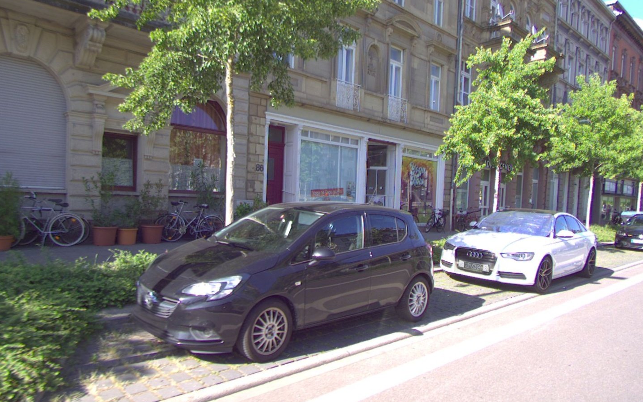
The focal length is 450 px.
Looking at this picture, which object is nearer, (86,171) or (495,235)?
(495,235)

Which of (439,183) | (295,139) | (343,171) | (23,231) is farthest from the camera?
(439,183)

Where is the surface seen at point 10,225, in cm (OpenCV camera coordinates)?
(-607, 46, 812)

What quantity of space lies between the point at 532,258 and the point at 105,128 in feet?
32.3

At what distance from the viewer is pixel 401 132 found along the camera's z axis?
1872 cm

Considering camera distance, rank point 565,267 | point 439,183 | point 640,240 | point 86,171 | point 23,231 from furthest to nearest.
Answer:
point 439,183
point 640,240
point 86,171
point 565,267
point 23,231

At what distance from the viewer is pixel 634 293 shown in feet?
29.1

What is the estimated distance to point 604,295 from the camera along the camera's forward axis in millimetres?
8476

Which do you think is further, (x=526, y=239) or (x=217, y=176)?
(x=217, y=176)

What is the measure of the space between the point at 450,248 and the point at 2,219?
879 centimetres

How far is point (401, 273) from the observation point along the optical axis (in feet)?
18.2

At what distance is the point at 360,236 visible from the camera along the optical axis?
5.33 metres

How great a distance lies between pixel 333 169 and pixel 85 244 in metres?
9.17

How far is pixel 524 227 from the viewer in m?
9.48

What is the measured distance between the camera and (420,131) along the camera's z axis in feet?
64.7

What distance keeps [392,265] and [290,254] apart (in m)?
1.60

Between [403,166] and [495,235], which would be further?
[403,166]

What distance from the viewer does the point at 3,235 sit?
26.2ft

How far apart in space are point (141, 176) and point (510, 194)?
22.0 metres

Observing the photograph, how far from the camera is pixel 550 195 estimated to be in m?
30.2

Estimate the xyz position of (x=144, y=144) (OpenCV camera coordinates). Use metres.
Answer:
(-4.46, -1.38, 10.87)

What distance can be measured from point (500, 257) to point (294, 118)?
822 cm

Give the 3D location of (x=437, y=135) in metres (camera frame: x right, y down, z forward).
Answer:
(5.11, -2.79, 20.62)
